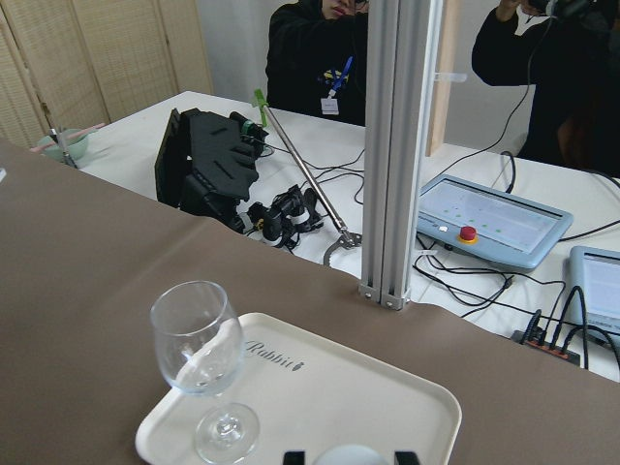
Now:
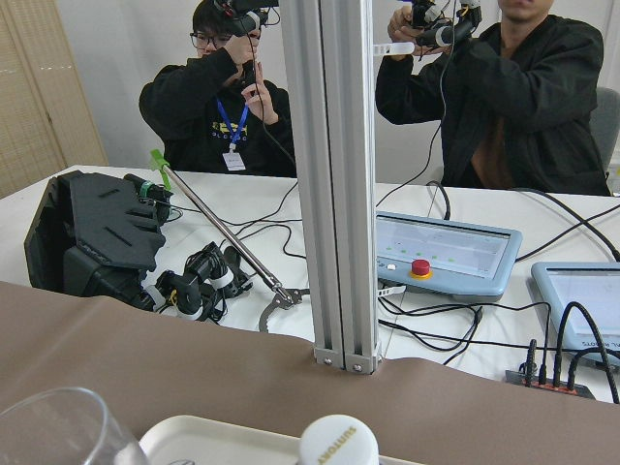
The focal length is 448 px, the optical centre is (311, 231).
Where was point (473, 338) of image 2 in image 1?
[496, 300]
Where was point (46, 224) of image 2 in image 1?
[169, 151]
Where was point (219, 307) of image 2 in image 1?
[294, 238]
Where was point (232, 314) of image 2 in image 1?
[303, 245]
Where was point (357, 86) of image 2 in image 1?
[412, 105]
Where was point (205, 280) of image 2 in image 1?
[286, 216]
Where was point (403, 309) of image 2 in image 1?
[445, 266]
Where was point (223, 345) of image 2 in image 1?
[293, 269]
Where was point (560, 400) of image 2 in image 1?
[538, 356]
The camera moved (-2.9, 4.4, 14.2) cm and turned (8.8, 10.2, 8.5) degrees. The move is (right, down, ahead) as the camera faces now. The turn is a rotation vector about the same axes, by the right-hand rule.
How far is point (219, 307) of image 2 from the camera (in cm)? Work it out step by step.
In image 1: (294, 238)
Lens distortion: small
Without the rotation = (294, 238) rotated by (-8.8, -10.2, -8.5) degrees = (219, 317)
Disparity in y = 317 - 307 = 10 px
Pixels from centre = 317 - 231 = 86 px
Depth = (focal length · move down - pixels from centre · move ahead) / disparity = (448 · 4.4 - 86 · 14.2) / 10 = (1971.2 - 1221.2) / 10 = 750 / 10 = 75.0 cm
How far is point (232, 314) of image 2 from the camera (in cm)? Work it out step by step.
In image 1: (303, 245)
Lens distortion: small
Without the rotation = (303, 245) rotated by (-8.8, -10.2, -8.5) degrees = (229, 323)
Disparity in y = 323 - 314 = 9 px, too small to triangulate
Estimated depth ≈ 73.7 cm
